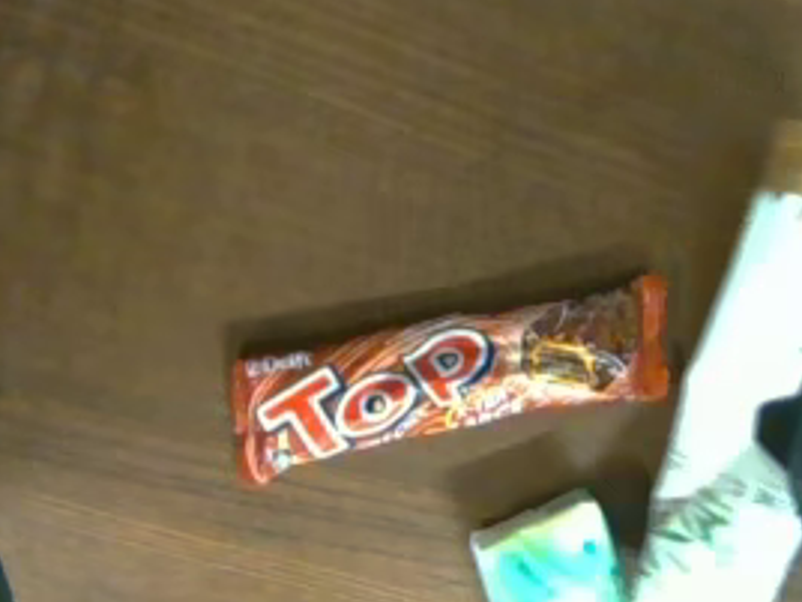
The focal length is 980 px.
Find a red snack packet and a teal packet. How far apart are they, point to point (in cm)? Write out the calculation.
Red snack packet: at (435, 375), depth: about 38.3 cm
Teal packet: at (543, 552), depth: about 38.8 cm
Offset across the image: about 8.3 cm
Depth offset = 38.8 - 38.3 = 0.5 cm
Total distance = sqrt(offset across the image^2 + depth offset^2) = sqrt(8.3^2 + 0.5^2) = 8.3 cm
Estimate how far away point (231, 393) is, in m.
0.39
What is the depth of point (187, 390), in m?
0.38
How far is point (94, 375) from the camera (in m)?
0.38
